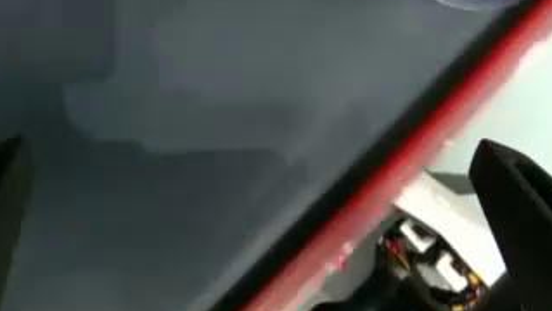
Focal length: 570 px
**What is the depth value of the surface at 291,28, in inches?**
6.9 inches, roughly.

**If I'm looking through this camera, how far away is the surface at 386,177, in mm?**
Looks like 181 millimetres.

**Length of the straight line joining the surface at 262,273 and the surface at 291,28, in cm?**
Estimated: 7.4 centimetres.

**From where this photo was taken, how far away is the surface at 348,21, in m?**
0.179 metres from the camera.

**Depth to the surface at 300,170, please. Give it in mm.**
Roughly 170 millimetres from the viewpoint.

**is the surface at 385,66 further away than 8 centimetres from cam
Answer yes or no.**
yes

